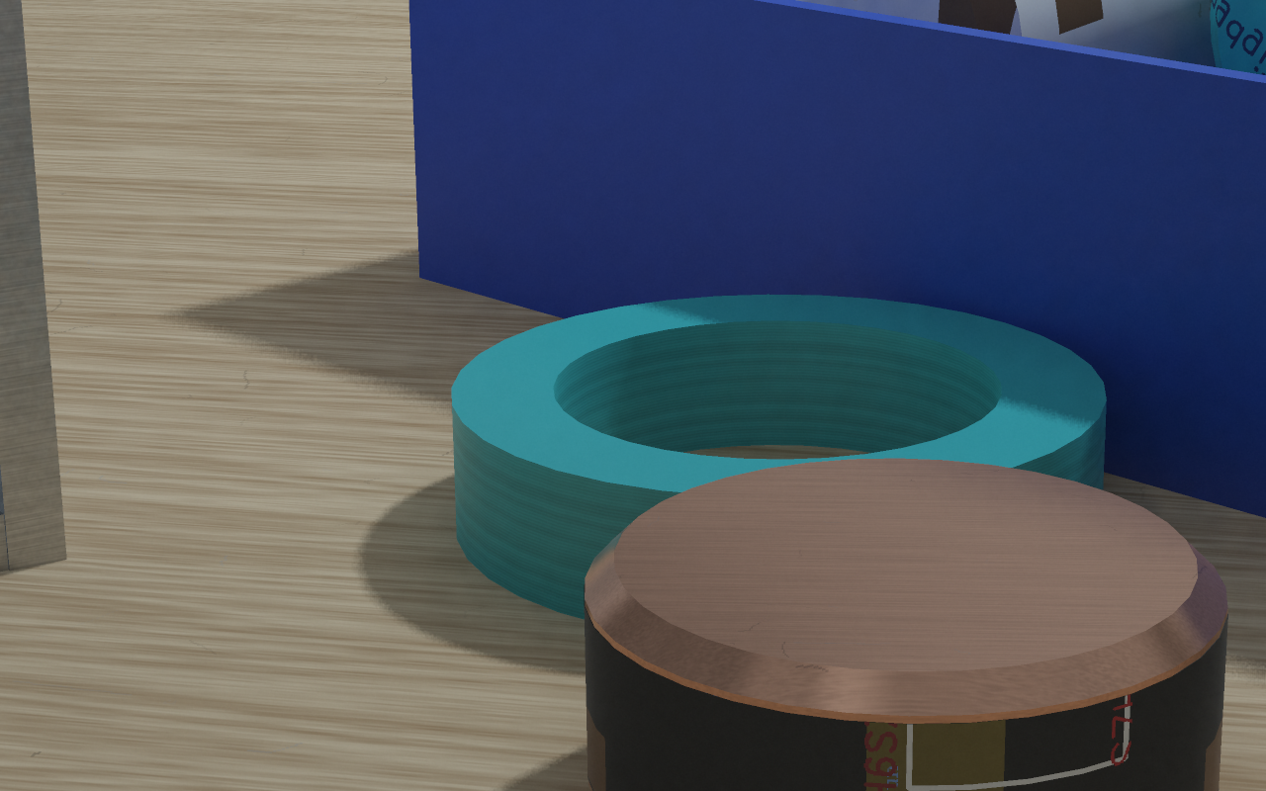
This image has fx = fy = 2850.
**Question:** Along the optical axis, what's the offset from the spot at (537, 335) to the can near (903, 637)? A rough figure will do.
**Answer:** -0.16 metres.

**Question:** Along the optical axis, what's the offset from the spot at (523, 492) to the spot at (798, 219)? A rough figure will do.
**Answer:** 0.10 metres.

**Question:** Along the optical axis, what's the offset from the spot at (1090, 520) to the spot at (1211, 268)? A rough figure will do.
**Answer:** 0.09 metres.

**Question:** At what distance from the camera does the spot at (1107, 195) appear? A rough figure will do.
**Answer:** 0.50 metres.

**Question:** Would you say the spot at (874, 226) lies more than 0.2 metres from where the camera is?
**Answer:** Yes.

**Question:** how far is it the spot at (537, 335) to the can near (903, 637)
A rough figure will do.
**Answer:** 0.17 metres.

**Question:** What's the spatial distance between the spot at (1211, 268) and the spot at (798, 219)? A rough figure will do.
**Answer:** 0.09 metres.

